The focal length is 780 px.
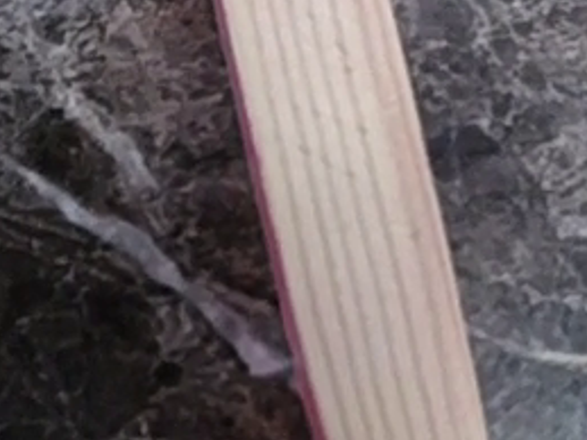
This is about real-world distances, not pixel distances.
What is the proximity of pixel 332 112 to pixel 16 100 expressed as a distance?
0.040 metres

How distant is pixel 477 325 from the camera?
3.89 inches

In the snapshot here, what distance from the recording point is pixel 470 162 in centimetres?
10.0

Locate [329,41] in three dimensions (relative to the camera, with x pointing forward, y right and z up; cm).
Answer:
(9.5, 0.4, 2.2)

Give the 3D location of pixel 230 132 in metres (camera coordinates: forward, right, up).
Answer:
(0.098, -0.008, 0.011)

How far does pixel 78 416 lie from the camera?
0.095 meters

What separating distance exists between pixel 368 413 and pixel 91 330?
0.118 feet

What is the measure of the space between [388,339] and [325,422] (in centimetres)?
1.3

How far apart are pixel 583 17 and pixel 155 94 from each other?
0.059m

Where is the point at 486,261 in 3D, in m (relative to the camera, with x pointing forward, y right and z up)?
(0.099, 0.025, -0.005)

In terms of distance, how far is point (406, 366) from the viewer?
93mm

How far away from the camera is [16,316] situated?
0.095 metres

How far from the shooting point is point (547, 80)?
10.1 centimetres

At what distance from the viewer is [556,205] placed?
0.101 metres

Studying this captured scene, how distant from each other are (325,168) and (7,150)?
0.041 meters

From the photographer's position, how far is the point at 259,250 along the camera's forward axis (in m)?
0.097

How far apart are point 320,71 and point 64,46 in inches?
1.31

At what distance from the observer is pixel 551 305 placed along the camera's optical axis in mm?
100
